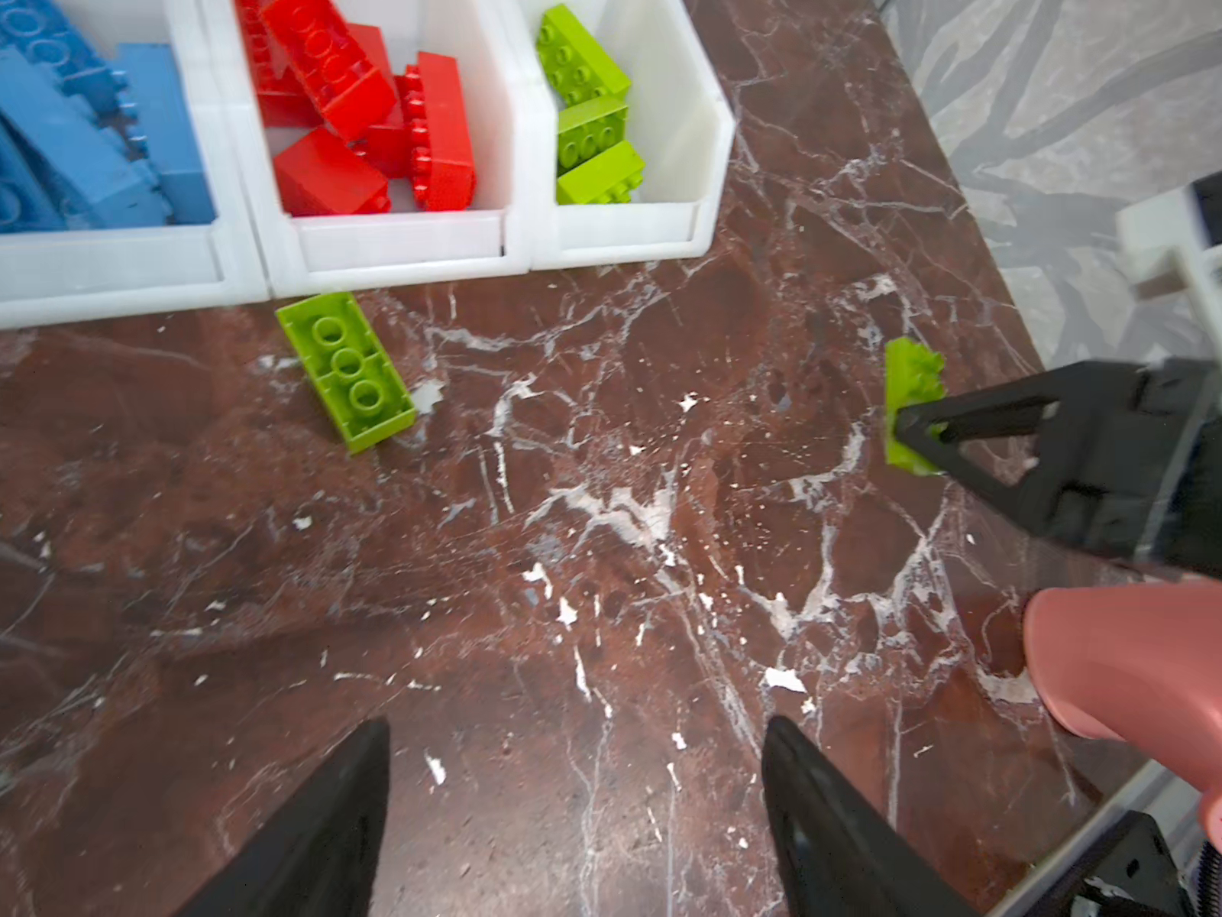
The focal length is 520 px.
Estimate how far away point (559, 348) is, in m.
0.296
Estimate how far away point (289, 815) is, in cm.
7.0
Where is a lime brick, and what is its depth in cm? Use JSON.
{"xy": [589, 125], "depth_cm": 30.8}
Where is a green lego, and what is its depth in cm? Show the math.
Location: (335, 341)
Edges: (312, 298), (387, 437)
Apparent size = sqrt((387 - 312)**2 + (437 - 298)**2) = 158 px
Real size ~ 6.7 cm
Depth = focal length * real size / apparent size = 520 * 6.7 / 158 = 22.1 cm
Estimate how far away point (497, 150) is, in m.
0.250
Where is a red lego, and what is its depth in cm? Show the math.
Location: (442, 160)
Edges: (410, 135), (467, 126)
Apparent size = sqrt((467 - 410)**2 + (135 - 126)**2) = 58 px
Real size ~ 2.6 cm
Depth = focal length * real size / apparent size = 520 * 2.6 / 58 = 23.3 cm
